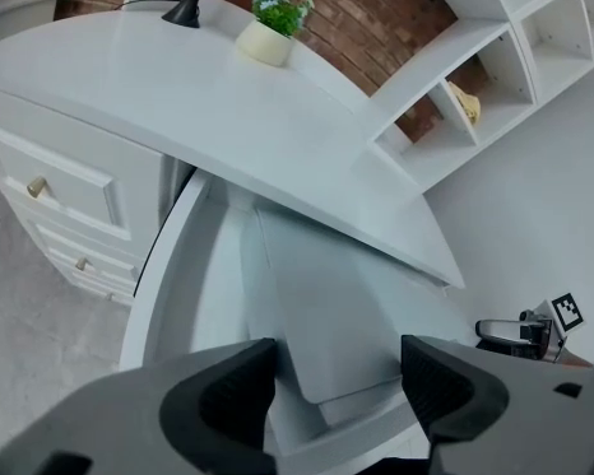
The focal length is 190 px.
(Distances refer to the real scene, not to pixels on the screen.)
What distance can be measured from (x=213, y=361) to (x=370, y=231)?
20.8 cm

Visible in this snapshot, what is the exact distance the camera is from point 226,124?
0.613 ft

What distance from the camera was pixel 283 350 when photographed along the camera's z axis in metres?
0.08

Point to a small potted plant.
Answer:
(275, 24)

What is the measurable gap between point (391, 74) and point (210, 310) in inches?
33.54

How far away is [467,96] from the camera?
0.34 metres

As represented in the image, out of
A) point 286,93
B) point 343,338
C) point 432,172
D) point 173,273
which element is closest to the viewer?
point 343,338

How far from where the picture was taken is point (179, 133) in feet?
0.48

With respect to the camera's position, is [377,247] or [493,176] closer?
[377,247]

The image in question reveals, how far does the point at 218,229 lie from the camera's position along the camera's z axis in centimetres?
26.2

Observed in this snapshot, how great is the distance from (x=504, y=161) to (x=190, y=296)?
3.825 ft

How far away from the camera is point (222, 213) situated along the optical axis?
0.28 meters

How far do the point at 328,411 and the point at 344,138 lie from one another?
0.43 metres

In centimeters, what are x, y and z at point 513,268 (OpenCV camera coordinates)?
(78.7, 10.8, 43.4)

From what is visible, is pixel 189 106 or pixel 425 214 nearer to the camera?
pixel 189 106

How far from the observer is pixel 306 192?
0.20 m

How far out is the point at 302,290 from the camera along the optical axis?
10.5cm

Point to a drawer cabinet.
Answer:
(51, 195)

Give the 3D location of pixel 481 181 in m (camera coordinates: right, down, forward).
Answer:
(0.834, -0.279, 0.626)
